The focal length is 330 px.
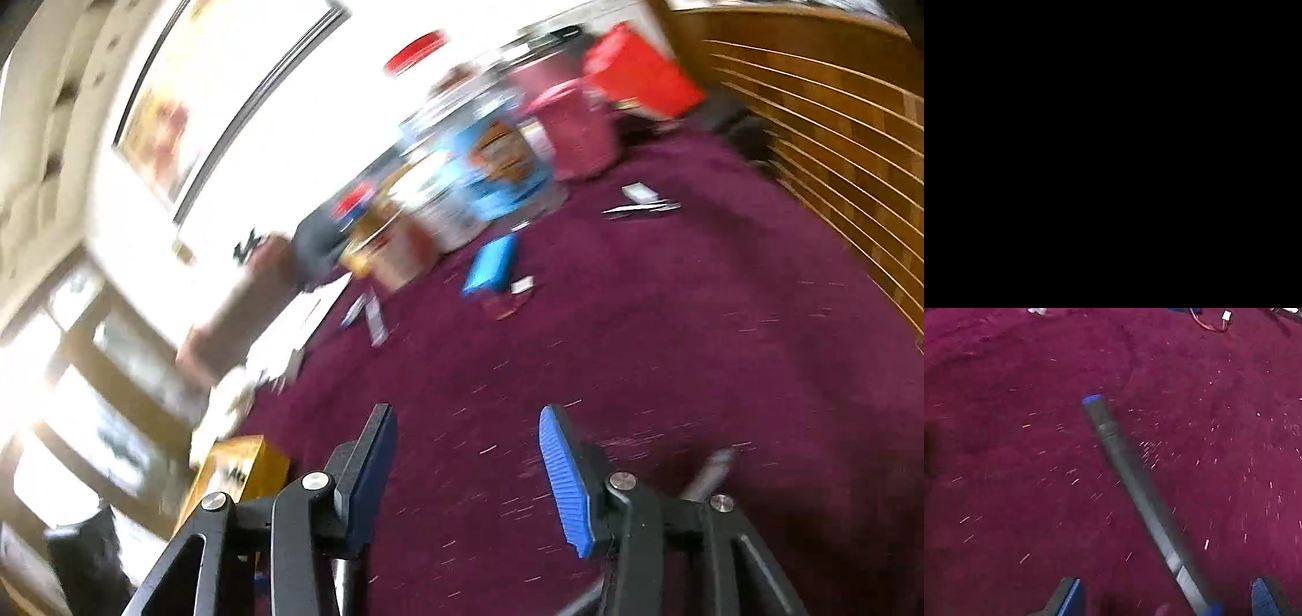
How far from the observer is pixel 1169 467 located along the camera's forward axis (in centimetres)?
19.2

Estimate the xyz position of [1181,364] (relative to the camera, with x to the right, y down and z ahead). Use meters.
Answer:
(0.053, -0.080, 0.257)

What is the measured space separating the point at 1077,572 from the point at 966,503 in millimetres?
74

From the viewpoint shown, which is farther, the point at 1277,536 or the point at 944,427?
the point at 944,427

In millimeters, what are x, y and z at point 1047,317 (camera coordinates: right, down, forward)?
(-67, -137, 291)

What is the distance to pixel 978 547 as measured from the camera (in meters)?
0.155

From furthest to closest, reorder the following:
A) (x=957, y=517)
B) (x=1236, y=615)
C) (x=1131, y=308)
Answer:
(x=1131, y=308)
(x=957, y=517)
(x=1236, y=615)

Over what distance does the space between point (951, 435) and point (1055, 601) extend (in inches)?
5.89

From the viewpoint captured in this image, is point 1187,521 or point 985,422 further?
point 985,422

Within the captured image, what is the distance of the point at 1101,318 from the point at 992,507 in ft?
0.680

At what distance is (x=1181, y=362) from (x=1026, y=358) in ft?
0.413

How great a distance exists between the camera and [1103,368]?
24.7 centimetres

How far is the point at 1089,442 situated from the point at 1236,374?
14.4 cm

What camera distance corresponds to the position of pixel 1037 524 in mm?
165

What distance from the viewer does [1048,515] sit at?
0.169 metres

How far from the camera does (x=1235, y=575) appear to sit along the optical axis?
0.153 meters

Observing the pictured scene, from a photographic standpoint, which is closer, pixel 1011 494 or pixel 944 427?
pixel 1011 494

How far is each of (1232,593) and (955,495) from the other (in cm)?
15.9

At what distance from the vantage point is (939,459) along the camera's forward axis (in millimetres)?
187

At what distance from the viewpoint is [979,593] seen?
0.141 m

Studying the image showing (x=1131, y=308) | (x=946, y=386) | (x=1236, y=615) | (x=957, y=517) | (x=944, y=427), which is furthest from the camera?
(x=1131, y=308)

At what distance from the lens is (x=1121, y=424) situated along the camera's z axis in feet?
0.692

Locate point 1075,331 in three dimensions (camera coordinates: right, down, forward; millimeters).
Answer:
(-36, -116, 277)
